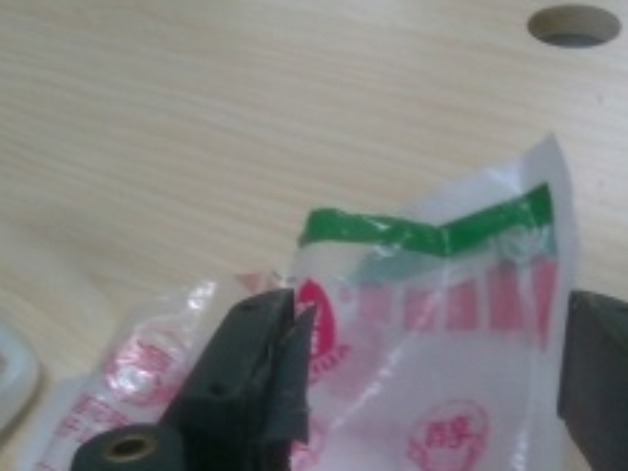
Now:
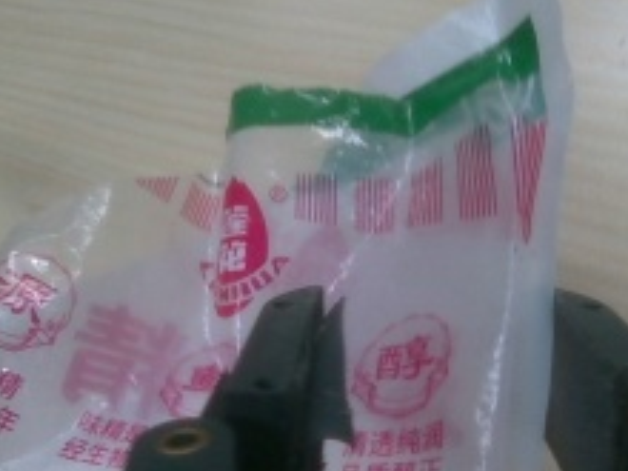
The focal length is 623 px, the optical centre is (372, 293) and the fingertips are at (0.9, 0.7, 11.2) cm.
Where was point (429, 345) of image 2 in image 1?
[470, 424]
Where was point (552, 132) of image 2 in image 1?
[562, 272]
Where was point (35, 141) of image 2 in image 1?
[93, 216]
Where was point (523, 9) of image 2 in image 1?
[542, 177]
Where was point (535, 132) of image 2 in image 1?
[549, 270]
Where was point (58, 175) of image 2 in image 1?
[116, 249]
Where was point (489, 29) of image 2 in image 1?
[514, 185]
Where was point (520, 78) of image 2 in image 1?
[537, 226]
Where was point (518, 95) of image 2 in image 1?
[535, 238]
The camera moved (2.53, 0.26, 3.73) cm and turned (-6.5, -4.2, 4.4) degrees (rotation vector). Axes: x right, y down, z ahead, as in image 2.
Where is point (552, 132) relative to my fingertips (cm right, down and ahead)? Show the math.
Match in image 1: (562, 272)
Lens distortion: small
With the camera's turn undone = (562, 272) rotated by (6.5, 4.2, -4.4) degrees = (611, 182)
Parallax in x = 611 − 552 = 59 px
Pixels from centre = 611 − 372 = 239 px
Depth = (focal length × move right − pixels from centre × move ahead) / parallax = (623 × 2.53 − 239 × 3.73) / 59 = (1576.19 − 891.47) / 59 = 684.72 / 59 = 11.6 cm
Right of the camera = (x − centre x) × depth / focal length = (552 − 372) × 11.6 / 623 = 3.4 cm
Down from the camera = (y − centre y) × depth / focal length = (132 − 293) × 11.6 / 623 = -3.0 cm
From the fingertips = (right, down, depth) − fingertips = (3.4, -3.0, 11.6) − (0.9, 0.7, 11.2) = (2.5, -3.7, 0.4) cm
Between the fingers? no
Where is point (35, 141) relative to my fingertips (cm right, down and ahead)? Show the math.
Match in image 1: (93, 216)
Lens distortion: small
With the camera's turn undone = (93, 216) rotated by (6.5, 4.2, -4.4) degrees = (134, 166)
Parallax in x = 134 − 35 = 99 px
Pixels from centre = 134 − 372 = -238 px
Depth = (focal length × move right − pixels from centre × move ahead) / parallax = (623 × 2.53 − (-238) × 3.73) / 99 = (1576.19 − (-887.74)) / 99 = 2463.93 / 99 = 24.9 cm
Right of the camera ≈ -13.6 cm
Down from the camera ≈ -6.2 cm
From the fingertips = (right, down, depth) − fingertips = (-13.6, -6.2, 24.9) − (0.9, 0.7, 11.2) = (-14.5, -6.9, 13.7) cm
Between the fingers? no
